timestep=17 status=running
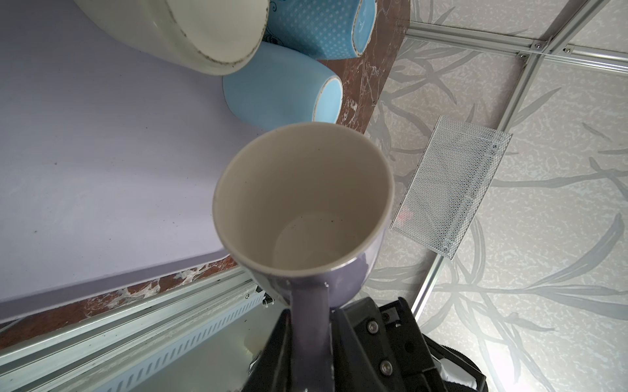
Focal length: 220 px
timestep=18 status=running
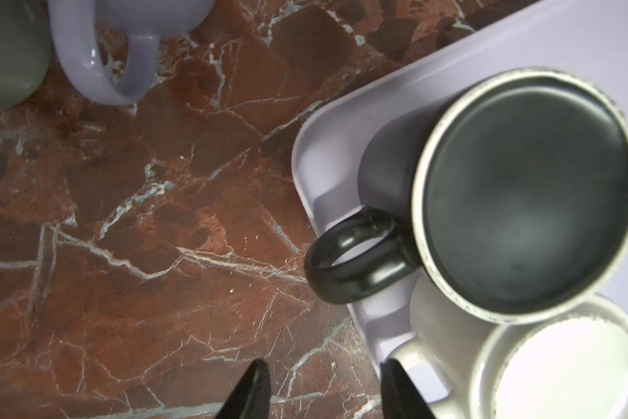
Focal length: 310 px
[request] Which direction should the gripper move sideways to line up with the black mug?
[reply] Right
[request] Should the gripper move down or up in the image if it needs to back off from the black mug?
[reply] Down
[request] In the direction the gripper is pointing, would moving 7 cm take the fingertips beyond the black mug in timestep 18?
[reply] Yes
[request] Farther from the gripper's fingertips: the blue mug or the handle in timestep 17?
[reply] The blue mug
